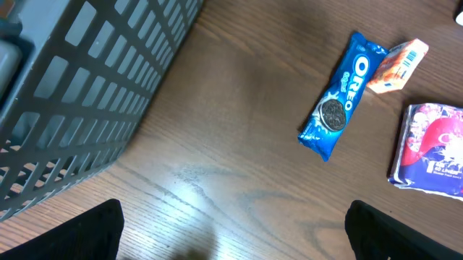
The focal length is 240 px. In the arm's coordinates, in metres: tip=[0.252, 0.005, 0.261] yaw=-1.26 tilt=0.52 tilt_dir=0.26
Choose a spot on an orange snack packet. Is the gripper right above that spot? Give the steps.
Orange snack packet: at (398, 66)
Going straight down, the gripper lands at: (226, 163)
Offset right in the picture ≈ 0.235 m
Offset up in the picture ≈ 0.140 m
Picture right, in the arm's axes = (cos(yaw), sin(yaw)) = (cos(-1.26), sin(-1.26)) = (0.306, -0.952)
Picture up, in the arm's axes = (-sin(yaw), cos(yaw)) = (0.952, 0.306)
Move = offset right × picture right + offset up × picture up = 0.235 × (0.306, -0.952) + 0.140 × (0.952, 0.306) = (0.205, -0.181) m
Target = tip + move = (0.252, 0.005) + (0.205, -0.181) = (0.457, -0.176) m
Distance to move = √(0.205² + (-0.181)²) = 0.273 m
Lined up (within 0.02 m)? 0.273 ≥ 0.02, so no
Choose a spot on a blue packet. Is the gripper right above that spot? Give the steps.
Blue packet: at (365, 54)
Going straight down, the gripper lands at: (226, 163)
Offset right in the picture ≈ 0.208 m
Offset up in the picture ≈ 0.168 m
Picture right, in the arm's axes = (cos(yaw), sin(yaw)) = (cos(-1.26), sin(-1.26)) = (0.306, -0.952)
Picture up, in the arm's axes = (-sin(yaw), cos(yaw)) = (0.952, 0.306)
Move = offset right × picture right + offset up × picture up = 0.208 × (0.306, -0.952) + 0.168 × (0.952, 0.306) = (0.224, -0.147) m
Target = tip + move = (0.252, 0.005) + (0.224, -0.147) = (0.476, -0.142) m
Distance to move = √(0.224² + (-0.147)²) = 0.268 m
Lined up (within 0.02 m)? 0.268 ≥ 0.02, so no
